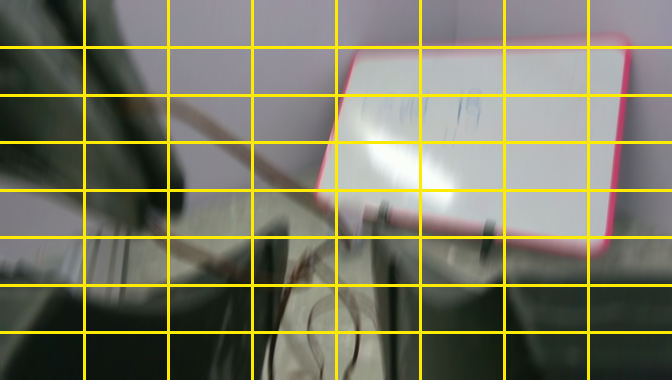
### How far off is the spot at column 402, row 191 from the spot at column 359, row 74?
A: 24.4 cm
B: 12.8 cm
A

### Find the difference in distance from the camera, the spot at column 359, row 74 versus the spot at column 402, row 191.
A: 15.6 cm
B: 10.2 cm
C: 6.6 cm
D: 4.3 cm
B

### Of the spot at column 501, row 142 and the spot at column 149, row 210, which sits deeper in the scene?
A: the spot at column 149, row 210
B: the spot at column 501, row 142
B

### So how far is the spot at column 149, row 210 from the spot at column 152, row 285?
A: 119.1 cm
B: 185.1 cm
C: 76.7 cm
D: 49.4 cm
D

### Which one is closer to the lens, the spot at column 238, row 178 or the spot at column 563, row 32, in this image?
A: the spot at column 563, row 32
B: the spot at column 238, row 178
A

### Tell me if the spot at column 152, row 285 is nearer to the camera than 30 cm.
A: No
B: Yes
A

